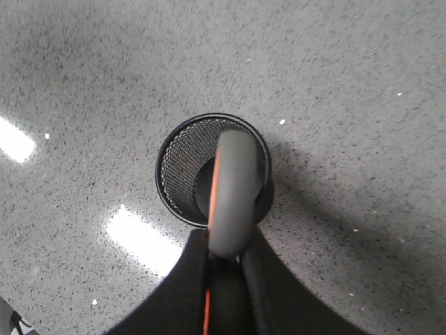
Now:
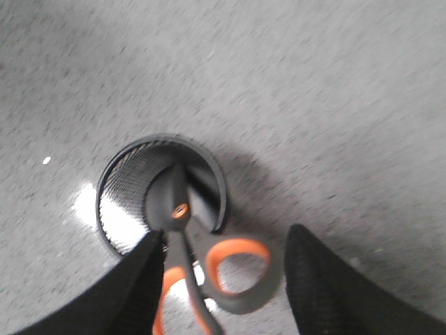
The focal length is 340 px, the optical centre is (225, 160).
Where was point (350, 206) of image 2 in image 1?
[390, 185]
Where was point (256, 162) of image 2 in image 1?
[296, 148]
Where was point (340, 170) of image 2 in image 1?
[377, 153]
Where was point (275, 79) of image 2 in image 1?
[309, 77]
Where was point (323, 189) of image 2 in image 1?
[362, 170]
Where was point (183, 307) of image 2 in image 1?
hidden
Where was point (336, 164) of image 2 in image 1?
[373, 147]
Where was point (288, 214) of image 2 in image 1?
[330, 195]
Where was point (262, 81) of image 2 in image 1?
[297, 80]
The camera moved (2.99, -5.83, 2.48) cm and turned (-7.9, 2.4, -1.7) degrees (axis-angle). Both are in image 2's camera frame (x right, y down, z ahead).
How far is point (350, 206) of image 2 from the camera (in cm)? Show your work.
In image 1: (390, 185)
Lens distortion: small
Without the rotation = (390, 185) rotated by (7.9, -2.4, 1.7) degrees = (372, 143)
Parallax in y = 143 - 206 = -63 px
Pixels from centre = 143 - 160 = -17 px
Depth = (focal length * move down - pixels from centre * move ahead) / parallax = (340 * (-5.83) - (-17) * 2.48) / (-63) = (-1982.2 - (-42.16)) / (-63) = -1940.04 / (-63) = 30.8 cm
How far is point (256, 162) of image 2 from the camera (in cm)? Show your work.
In image 1: (296, 148)
Lens distortion: small
Without the rotation = (296, 148) rotated by (7.9, -2.4, 1.7) degrees = (283, 103)
Parallax in y = 103 - 162 = -59 px
Pixels from centre = 103 - 160 = -57 px
Depth = (focal length * move down - pixels from centre * move ahead) / parallax = (340 * (-5.83) - (-57) * 2.48) / (-59) = (-1982.2 - (-141.36)) / (-59) = -1840.84 / (-59) = 31.2 cm
